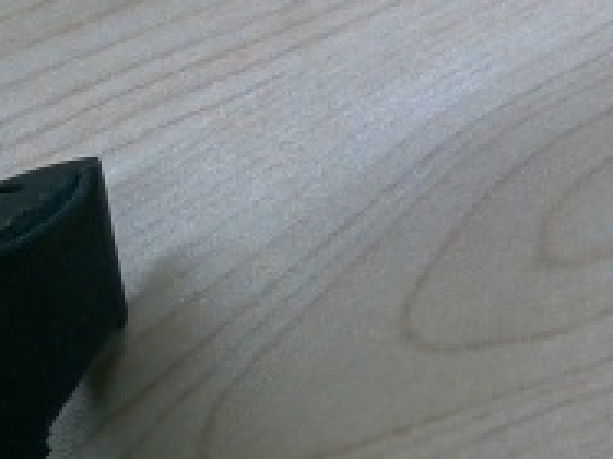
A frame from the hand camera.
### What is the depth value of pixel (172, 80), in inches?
4.6

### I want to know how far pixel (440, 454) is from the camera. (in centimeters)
9.2

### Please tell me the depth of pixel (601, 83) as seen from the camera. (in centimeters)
10.8

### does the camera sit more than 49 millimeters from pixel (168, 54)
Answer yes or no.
yes

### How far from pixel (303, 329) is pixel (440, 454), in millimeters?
25

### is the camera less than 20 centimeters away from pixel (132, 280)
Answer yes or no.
yes

